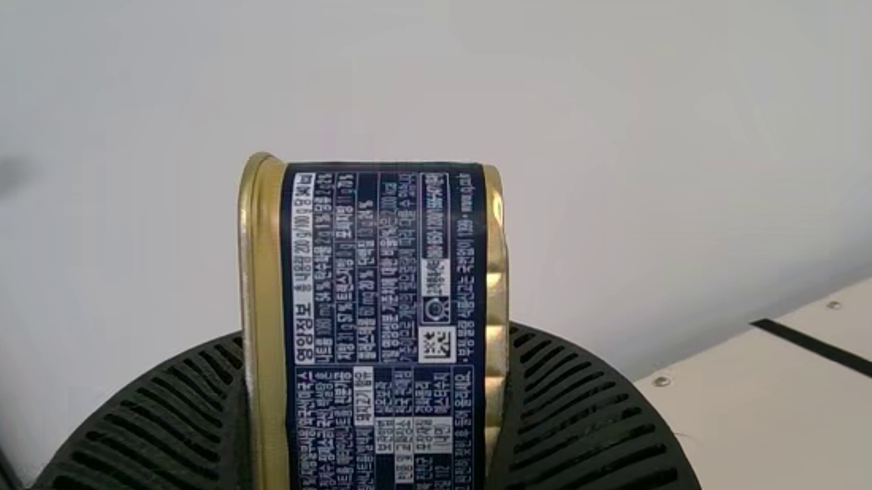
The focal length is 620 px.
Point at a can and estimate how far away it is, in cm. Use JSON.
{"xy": [376, 264], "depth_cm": 10.5}
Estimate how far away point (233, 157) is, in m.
0.468
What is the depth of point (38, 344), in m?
0.448
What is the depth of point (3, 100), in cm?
39.2
